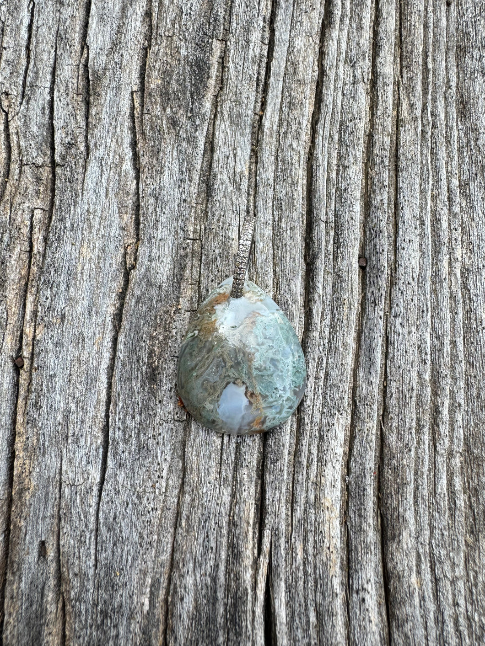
Of the metal bail at (243,256) and point (422,60), the one in front from the camera's view is the metal bail at (243,256).
The Euclidean distance from the pendant at (241,356) to point (422,60) measures 9 centimeters.
As far as I can tell, point (392,508) is 12 centimeters from the camera.
Looking through the camera, the pendant at (241,356) is about 11 centimeters away.
As the crow flies, the metal bail at (243,256) to point (448,214) is 6 centimeters.
The range from the camera to point (90,475) is 12 centimeters.
The z-distance from the camera to point (448,214) is 13 centimeters.
